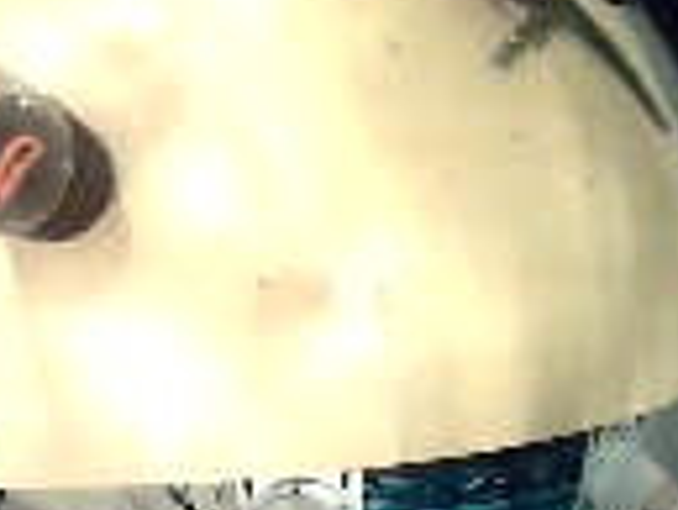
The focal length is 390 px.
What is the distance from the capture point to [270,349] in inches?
14.12

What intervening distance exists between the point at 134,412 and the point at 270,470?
0.481 feet

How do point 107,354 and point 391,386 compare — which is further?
point 391,386

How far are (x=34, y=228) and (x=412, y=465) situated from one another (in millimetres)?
440

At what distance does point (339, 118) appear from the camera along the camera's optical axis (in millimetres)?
387

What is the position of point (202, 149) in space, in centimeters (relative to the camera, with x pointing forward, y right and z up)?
(35.7, -10.9, 9.6)

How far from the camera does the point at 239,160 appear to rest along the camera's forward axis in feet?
1.192

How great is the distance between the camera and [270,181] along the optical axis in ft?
1.208

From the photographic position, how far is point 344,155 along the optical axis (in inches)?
15.16

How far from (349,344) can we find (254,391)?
0.094m

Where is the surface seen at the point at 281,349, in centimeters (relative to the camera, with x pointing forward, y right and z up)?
(36.1, -4.8, -8.2)

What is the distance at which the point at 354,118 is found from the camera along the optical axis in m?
0.390

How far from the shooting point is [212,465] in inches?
13.39

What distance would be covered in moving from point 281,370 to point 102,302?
17.8 centimetres

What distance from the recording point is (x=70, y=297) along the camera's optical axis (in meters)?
0.317

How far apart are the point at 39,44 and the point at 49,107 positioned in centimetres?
20.5

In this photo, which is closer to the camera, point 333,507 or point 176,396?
point 176,396

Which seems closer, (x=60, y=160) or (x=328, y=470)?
(x=60, y=160)

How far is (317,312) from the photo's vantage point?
1.216ft

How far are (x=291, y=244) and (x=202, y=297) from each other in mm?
90

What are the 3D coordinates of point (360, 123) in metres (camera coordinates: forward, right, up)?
(0.392, 0.027, 0.114)
